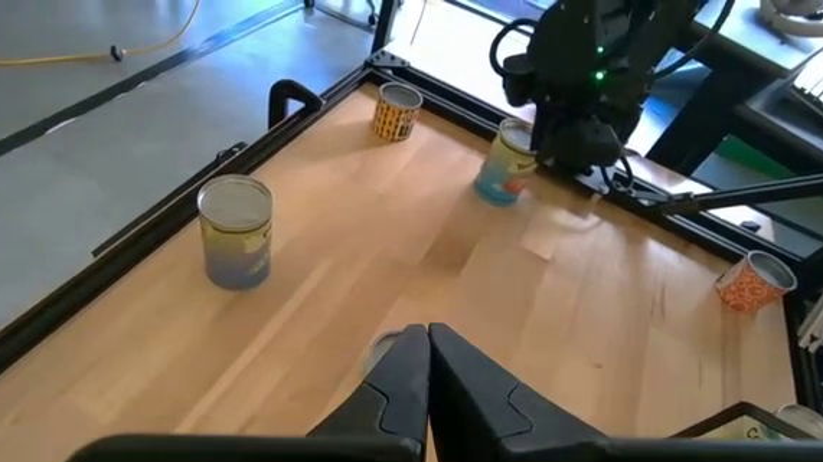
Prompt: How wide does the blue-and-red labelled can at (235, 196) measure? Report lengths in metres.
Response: 0.061 metres.

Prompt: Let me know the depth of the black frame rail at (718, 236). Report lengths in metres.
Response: 0.713 metres.

